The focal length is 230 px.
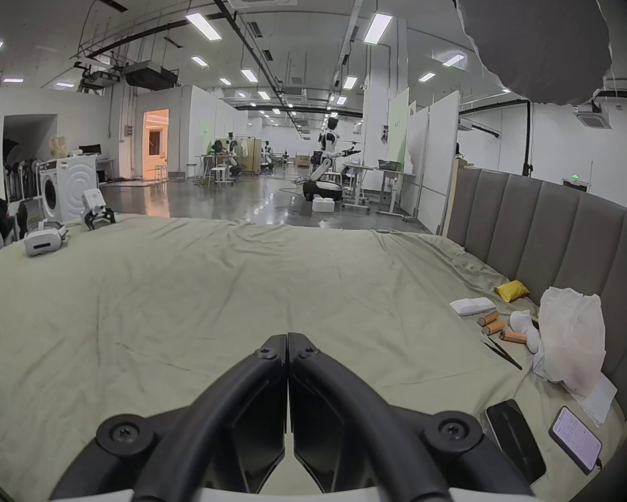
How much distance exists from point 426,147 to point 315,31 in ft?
16.34

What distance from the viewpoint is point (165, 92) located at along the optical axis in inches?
194.70

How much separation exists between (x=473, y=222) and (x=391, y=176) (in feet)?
10.98

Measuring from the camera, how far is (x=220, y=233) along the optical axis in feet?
2.56

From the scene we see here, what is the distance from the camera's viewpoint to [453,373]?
1.018 feet

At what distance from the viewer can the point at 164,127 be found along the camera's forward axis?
543.6 centimetres

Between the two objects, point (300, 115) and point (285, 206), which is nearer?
point (285, 206)

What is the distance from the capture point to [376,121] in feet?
16.66

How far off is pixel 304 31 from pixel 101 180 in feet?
24.36

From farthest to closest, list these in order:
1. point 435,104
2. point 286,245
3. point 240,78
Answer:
point 240,78 > point 435,104 > point 286,245

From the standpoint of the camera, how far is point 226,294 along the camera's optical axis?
461 mm

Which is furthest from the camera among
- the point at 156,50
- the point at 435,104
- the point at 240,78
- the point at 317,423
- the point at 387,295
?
the point at 240,78

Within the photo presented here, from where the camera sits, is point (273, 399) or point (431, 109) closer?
point (273, 399)

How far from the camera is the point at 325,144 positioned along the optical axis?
12.060ft

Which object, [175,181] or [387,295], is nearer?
[387,295]

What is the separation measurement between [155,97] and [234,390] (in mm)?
8308

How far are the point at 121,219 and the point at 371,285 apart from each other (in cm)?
108.0

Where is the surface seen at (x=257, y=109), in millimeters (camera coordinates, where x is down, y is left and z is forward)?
(-4355, 1666, 6143)

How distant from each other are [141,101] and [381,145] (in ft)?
24.23

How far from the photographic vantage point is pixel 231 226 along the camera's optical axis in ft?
2.85

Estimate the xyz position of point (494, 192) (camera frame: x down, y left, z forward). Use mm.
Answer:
(-198, -674, 678)

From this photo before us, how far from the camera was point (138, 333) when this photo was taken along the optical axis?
0.994 ft

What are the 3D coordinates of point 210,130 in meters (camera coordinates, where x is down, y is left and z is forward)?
(-3.742, 3.190, 6.148)
